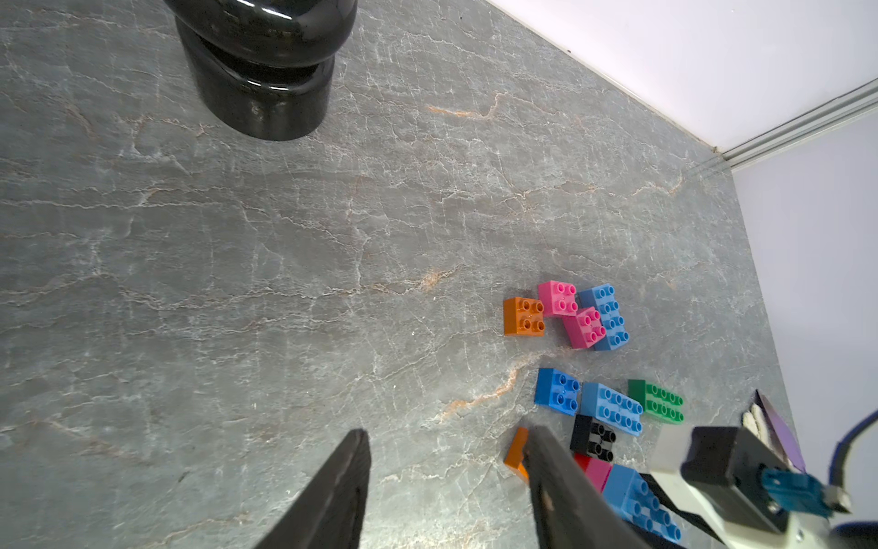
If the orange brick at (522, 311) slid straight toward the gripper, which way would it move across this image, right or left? Left.
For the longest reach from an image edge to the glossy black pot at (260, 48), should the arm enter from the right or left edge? Right.
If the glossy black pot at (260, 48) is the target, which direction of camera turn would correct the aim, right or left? Left.
